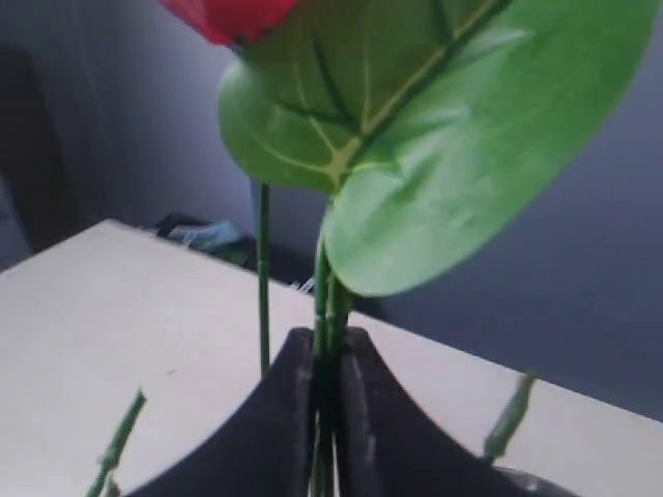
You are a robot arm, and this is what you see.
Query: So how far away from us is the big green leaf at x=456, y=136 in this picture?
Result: It's 3.3 inches away.
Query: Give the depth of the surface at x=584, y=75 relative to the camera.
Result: The camera is 3.1 inches from the surface at x=584, y=75.
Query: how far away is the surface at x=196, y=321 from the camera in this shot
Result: That's 27.2 inches.
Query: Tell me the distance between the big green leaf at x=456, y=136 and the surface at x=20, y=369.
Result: I'd say 27.7 inches.
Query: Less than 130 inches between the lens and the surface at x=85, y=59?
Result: yep
